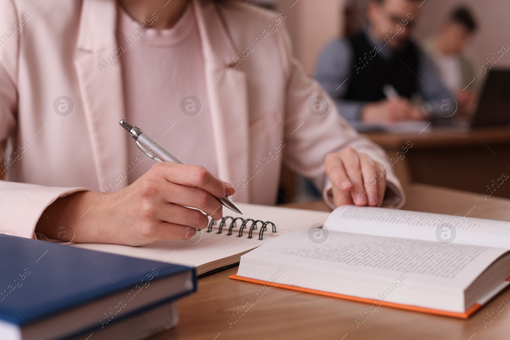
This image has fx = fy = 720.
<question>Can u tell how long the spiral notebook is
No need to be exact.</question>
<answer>approx. 23 centimetres</answer>
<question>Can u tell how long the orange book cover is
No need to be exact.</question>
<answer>approx. 17 centimetres</answer>
